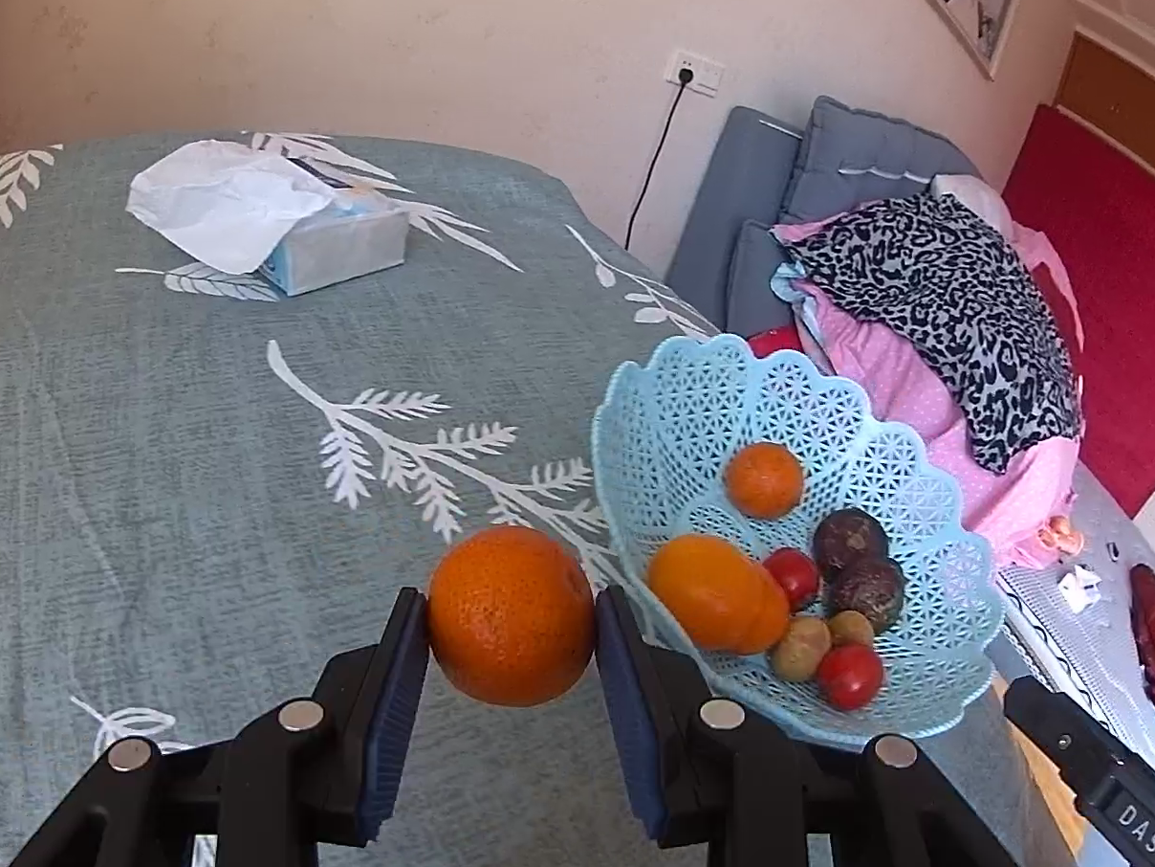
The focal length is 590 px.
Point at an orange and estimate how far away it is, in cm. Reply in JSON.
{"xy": [513, 616], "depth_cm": 10.9}
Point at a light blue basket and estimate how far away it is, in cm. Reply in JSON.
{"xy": [709, 387], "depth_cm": 29.2}
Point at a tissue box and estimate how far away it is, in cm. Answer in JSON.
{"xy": [337, 253], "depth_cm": 31.6}
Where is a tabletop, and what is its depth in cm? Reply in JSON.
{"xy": [88, 511], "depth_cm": 18.3}
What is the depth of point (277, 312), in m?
0.29
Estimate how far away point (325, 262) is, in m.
0.31
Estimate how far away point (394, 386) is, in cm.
28.1
